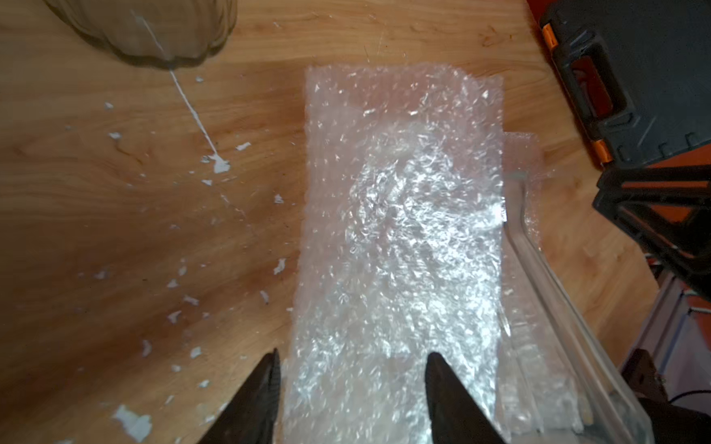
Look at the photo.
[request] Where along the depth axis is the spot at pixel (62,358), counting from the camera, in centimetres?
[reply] 13.3
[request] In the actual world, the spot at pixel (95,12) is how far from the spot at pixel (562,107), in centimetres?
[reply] 54.7
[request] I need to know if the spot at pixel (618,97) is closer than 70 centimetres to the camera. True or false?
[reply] True
